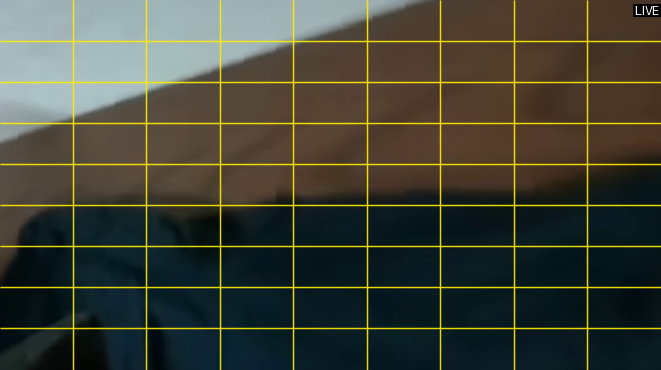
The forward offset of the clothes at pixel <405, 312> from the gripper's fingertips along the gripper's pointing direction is 18.5 centimeters.
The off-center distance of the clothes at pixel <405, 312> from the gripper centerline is 0.2 centimeters to the right.
